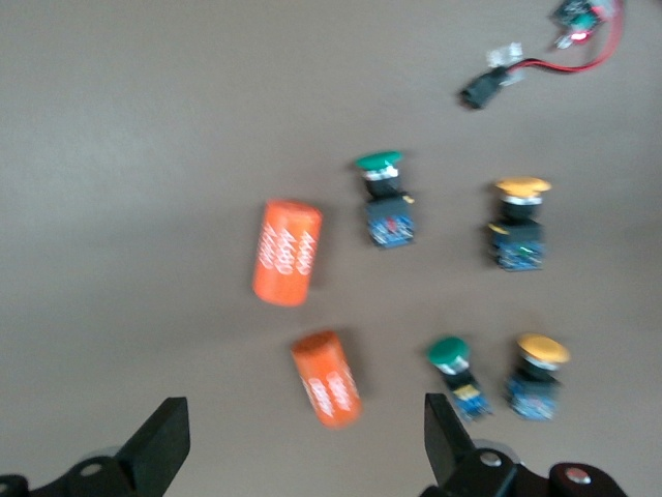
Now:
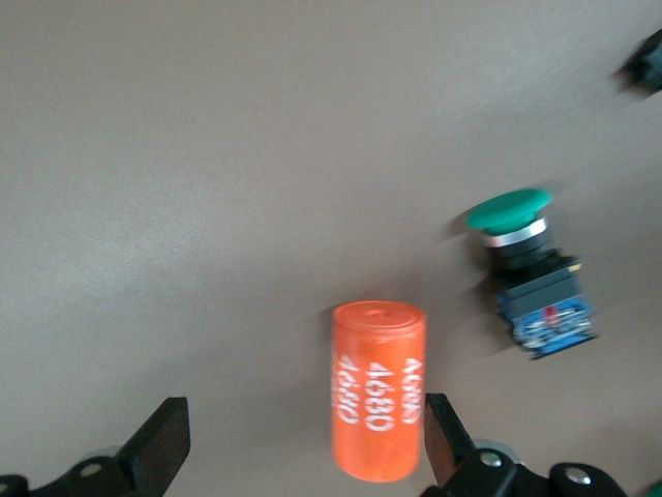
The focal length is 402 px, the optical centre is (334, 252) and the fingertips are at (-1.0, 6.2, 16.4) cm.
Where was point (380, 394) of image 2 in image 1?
[287, 252]
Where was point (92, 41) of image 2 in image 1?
out of view
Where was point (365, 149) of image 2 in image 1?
[304, 107]
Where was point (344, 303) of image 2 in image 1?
[274, 199]
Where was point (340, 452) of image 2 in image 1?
[259, 286]
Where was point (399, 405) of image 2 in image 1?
[298, 261]
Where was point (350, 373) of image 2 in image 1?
[271, 237]
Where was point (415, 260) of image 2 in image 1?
[323, 182]
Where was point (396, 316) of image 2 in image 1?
[304, 210]
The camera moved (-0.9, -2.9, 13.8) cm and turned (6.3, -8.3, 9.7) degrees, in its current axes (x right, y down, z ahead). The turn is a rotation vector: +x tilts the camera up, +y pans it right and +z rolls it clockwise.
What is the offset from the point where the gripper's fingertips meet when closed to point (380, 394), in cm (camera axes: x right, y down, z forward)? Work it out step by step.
Same point in image 1: (287, 252)
Lens distortion: small
Without the rotation = (287, 252) rotated by (-6.3, 8.3, -9.7) degrees = (350, 299)
Parallax in y = 299 - 394 = -95 px
Pixels from centre = 299 - 252 = 47 px
Depth = (focal length × move down - pixels from centre × move ahead) / parallax = (402 × (-2.9) - 47 × 13.8) / (-95) = (-1165.8 - 648.6) / (-95) = -1814.4 / (-95) = 19.1 cm
Right of the camera = (x - centre x) × depth / focal length = (380 - 334) × 19.1 / 402 = 2.2 cm
Down from the camera = (y - centre y) × depth / focal length = (394 - 252) × 19.1 / 402 = 6.7 cm
Offset = (right, down, depth) - fingertips = (2.2, 6.7, 19.1) - (-1.0, 6.2, 16.4) = (3.2, 0.5, 2.7) cm
If I closed now, would that point be between the fingertips? no
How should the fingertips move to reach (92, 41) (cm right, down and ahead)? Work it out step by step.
Same point in image 1: out of view, so can't triangulate
Estimated depth ≈ 21.3 cm
Right of the camera ≈ -13.0 cm
Down from the camera ≈ -11.3 cm
Offset = (right, down, depth) - fingertips = (-13.0, -11.3, 21.3) - (-1.0, 6.2, 16.4) = (-12.0, -17.5, 4.9) cm
If I closed now, would that point be between the fingertips? no
